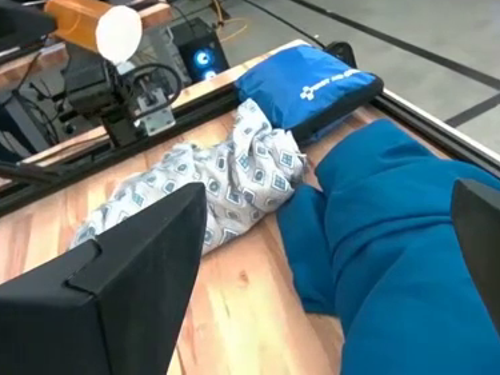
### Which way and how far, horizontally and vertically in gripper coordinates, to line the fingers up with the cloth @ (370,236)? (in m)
Right by 0.048 m, down by 0.150 m.

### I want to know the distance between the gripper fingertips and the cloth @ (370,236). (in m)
0.264 m.

